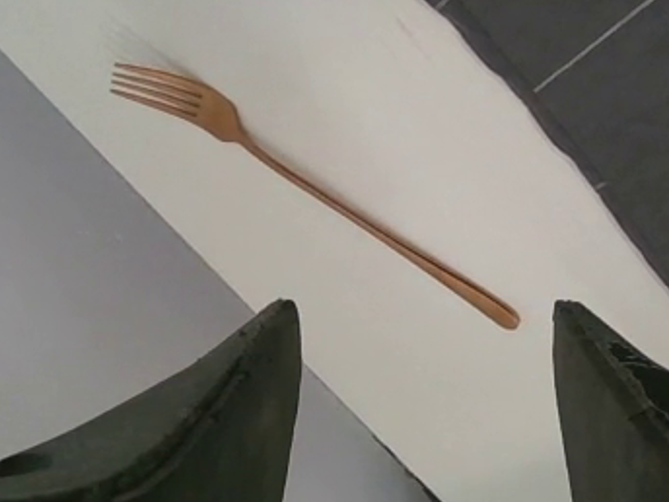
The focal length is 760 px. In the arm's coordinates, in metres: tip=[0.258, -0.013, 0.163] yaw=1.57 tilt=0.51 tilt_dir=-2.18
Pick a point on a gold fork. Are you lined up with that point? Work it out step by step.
Gold fork: pixel (168, 92)
Spot straight below the gripper: (604, 64)
Offset right in the picture ≈ -0.199 m
Offset up in the picture ≈ -0.045 m
Picture right, in the arm's axes = (cos(yaw), sin(yaw)) = (cos(1.57), sin(1.57)) = (0.001, 1.000)
Picture up, in the arm's axes = (-sin(yaw), cos(yaw)) = (-1.000, 0.001)
Move = offset right · picture right + offset up · picture up = -0.199 · (0.001, 1.000) + (-0.045) · (-1.000, 0.001) = (0.045, -0.199) m
Goal = tip + move = (0.258, -0.013) + (0.045, -0.199) = (0.303, -0.212) m
Length of the move = √(0.045² + (-0.199)²) = 0.204 m
Lined up (within 0.02 m)? 0.204 ≥ 0.02, so no
